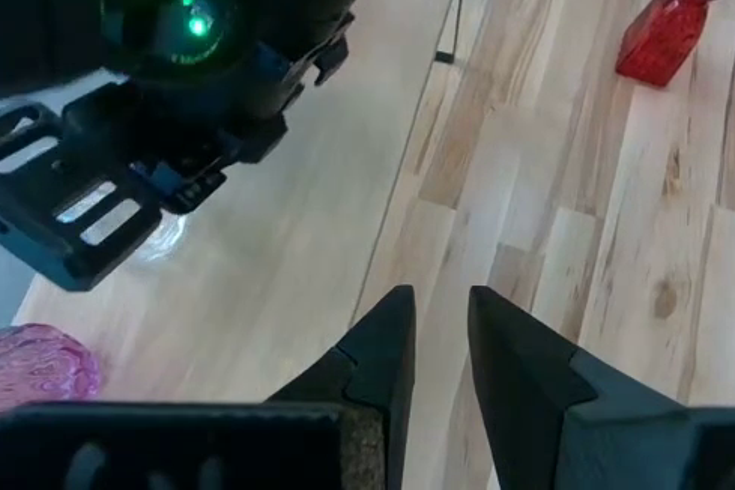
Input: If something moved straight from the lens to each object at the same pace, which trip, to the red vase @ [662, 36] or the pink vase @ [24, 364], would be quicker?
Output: The pink vase.
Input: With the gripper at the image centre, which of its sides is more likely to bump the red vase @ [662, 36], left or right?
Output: Right.
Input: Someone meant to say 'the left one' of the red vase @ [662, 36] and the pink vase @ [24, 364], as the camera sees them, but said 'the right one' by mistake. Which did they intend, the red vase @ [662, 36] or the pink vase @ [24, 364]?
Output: The pink vase.
